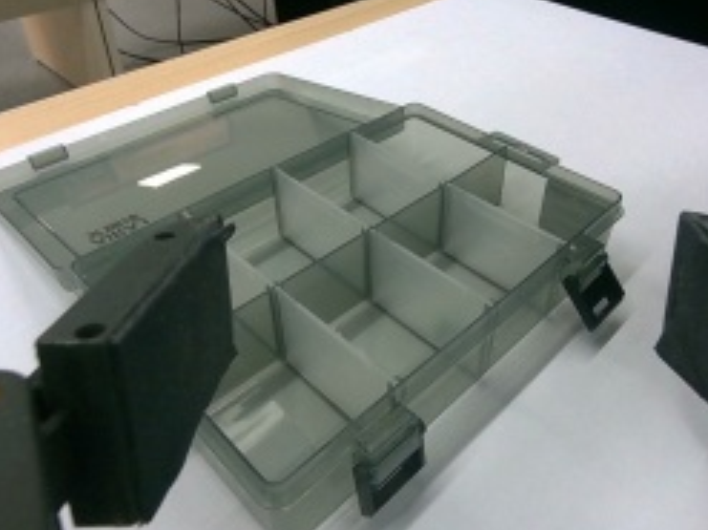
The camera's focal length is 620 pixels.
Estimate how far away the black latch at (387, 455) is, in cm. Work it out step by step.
Physical span ≈ 2.7 cm
Edges: (356, 487), (421, 422)
Span in pixels = √((421 - 356)² + (487 - 422)²) = 92 px
Distance = focal length · physical span / span in pixels = 620 · 2.7 / 92 = 18.2 cm
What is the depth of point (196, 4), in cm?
238.9
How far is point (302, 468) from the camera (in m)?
0.170
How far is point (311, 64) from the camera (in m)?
0.490
